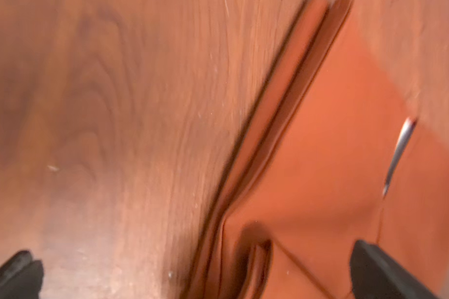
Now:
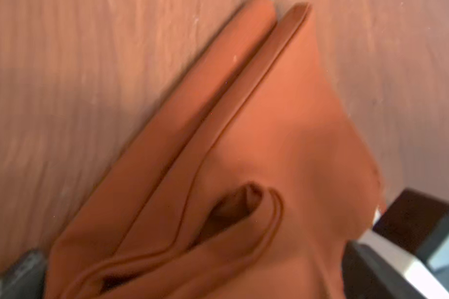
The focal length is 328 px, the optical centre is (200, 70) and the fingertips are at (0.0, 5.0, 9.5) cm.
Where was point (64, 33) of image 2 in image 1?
[203, 31]
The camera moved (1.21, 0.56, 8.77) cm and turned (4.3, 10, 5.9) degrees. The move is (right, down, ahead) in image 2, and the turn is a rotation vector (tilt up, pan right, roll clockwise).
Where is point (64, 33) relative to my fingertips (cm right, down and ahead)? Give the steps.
Same point in image 1: (203, 31)
Lens distortion: small
Without the rotation = (203, 31) rotated by (-4.3, -10, -5.9) degrees = (143, 58)
Parallax in x = 143 - 64 = 79 px
Pixels from centre = 143 - 200 = -57 px
Depth = (focal length * move right - pixels from centre * move ahead) / parallax = (328 * 1.21 - (-57) * 8.77) / 79 = (396.88 - (-499.89)) / 79 = 896.77 / 79 = 11.4 cm
Right of the camera = (x - centre x) * depth / focal length = (64 - 200) * 11.4 / 328 = -4.7 cm
Down from the camera = (y - centre y) * depth / focal length = (33 - 70) * 11.4 / 328 = -1.3 cm
Offset = (right, down, depth) - fingertips = (-4.7, -1.3, 11.4) - (0.0, 5.0, 9.5) = (-4.7, -6.3, 1.9) cm
Between the fingers? no
